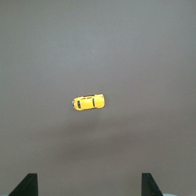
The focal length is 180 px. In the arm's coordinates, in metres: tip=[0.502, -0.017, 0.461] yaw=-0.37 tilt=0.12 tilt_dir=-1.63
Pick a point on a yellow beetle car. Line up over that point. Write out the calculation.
Yellow beetle car: at (88, 102)
Spot straight below the gripper: (93, 100)
Gap right in the picture ≈ -0.017 m
Gap up in the picture ≈ -0.004 m
Picture right, in the arm's axes = (cos(yaw), sin(yaw)) = (cos(-0.37), sin(-0.37)) = (0.932, -0.362)
Picture up, in the arm's axes = (-sin(yaw), cos(yaw)) = (0.362, 0.932)
Move = gap right × picture right + gap up × picture up = -0.017 × (0.932, -0.362) + (-0.004) × (0.362, 0.932) = (-0.017, 0.002) m
Goal = tip + move = (0.502, -0.017) + (-0.017, 0.002) = (0.485, -0.015) m
Distance to move = √((-0.017)² + 0.002²) = 0.017 m
Lined up before moving (within 0.02 m)? 0.017 < 0.02, so yes
